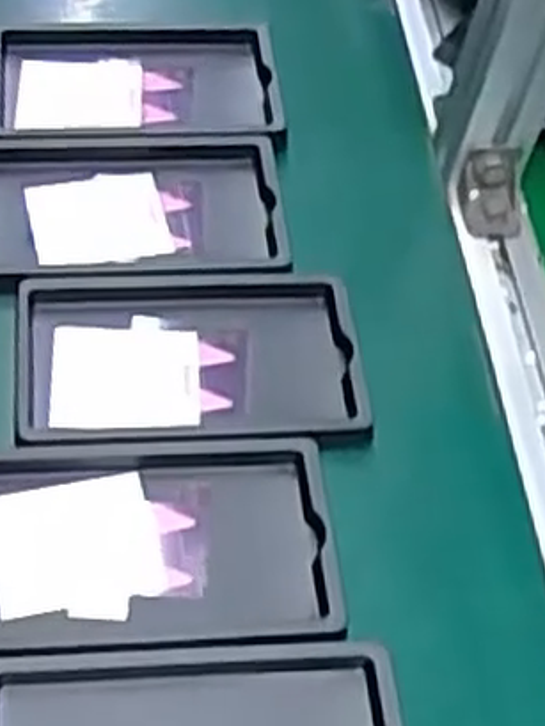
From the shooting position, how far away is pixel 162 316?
0.583m

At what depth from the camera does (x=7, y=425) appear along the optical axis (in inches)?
20.78

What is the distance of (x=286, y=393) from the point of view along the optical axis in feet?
1.827

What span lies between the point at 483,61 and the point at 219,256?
0.167 m

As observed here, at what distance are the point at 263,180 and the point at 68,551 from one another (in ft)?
0.758

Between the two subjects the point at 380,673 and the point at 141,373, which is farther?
the point at 141,373

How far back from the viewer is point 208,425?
1.781ft

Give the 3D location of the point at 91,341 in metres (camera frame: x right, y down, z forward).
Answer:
(-0.086, -0.010, 0.568)

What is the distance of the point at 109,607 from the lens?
0.491 metres

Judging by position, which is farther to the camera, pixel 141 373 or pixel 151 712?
pixel 141 373

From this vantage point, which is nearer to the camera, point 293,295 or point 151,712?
point 151,712

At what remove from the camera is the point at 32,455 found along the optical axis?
51.8cm

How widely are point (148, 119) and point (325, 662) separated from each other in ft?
1.042

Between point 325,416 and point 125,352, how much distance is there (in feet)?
0.326

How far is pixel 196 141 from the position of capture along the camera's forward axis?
25.38 inches

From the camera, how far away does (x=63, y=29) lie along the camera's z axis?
0.676m

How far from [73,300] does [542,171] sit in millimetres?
286

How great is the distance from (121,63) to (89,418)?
252mm

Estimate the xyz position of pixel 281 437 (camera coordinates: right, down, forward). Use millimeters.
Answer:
(3, 33, 539)

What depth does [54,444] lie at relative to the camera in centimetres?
52.1

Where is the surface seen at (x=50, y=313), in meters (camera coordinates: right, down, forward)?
(-0.106, -0.024, 0.567)
